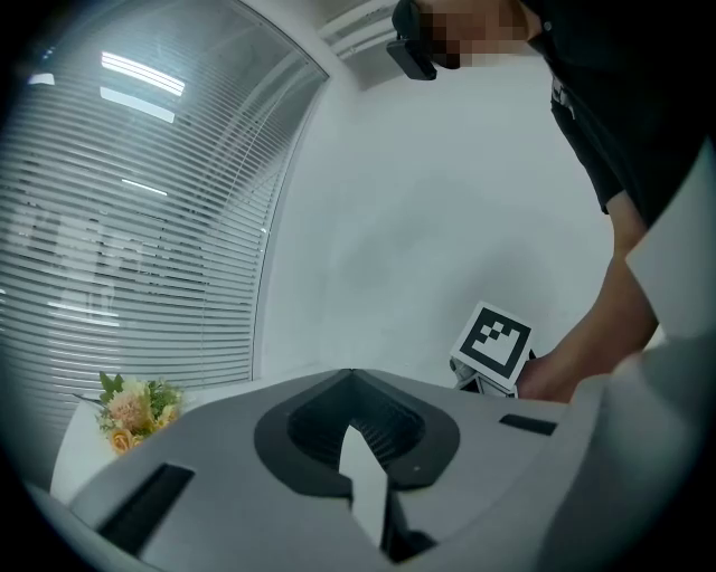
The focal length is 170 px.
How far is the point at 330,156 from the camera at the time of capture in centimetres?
72.1

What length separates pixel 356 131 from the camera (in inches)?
30.71

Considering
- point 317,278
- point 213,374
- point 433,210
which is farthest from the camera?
point 317,278

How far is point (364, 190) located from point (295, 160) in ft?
1.066

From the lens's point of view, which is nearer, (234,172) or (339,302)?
(234,172)

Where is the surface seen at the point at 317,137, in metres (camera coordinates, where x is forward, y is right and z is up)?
(0.641, -0.190, 0.714)

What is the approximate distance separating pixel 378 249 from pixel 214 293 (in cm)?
58.1

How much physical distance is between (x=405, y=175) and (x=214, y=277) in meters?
0.776

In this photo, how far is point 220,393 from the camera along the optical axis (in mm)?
348

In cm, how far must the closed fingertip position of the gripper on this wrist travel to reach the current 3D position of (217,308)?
51.5

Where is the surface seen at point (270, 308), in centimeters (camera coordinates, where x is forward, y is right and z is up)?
(55.1, -30.4, -7.9)

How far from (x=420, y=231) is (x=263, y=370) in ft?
2.452

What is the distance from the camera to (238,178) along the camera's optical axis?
420mm

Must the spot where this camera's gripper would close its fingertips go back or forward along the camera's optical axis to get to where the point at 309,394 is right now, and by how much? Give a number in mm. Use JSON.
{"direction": "back", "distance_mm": 40}

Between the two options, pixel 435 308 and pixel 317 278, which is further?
pixel 317 278

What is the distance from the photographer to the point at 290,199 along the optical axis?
58.3 centimetres

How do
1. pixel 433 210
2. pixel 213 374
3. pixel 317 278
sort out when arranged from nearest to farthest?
pixel 213 374
pixel 433 210
pixel 317 278

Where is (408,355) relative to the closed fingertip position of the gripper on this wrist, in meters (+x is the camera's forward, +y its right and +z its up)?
(0.441, 0.173, -0.189)

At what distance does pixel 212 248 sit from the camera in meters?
0.389

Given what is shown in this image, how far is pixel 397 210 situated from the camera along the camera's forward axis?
2.029 ft

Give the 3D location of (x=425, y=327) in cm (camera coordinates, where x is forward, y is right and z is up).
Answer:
(53.0, 22.9, -13.8)

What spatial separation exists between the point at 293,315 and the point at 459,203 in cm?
73.2

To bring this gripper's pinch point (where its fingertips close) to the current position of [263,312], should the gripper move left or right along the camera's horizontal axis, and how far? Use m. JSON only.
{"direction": "left", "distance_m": 0.327}

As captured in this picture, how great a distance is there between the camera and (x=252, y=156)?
43.7 cm

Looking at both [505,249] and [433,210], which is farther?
[433,210]

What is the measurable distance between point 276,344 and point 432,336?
1.798ft

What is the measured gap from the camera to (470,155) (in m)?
0.467
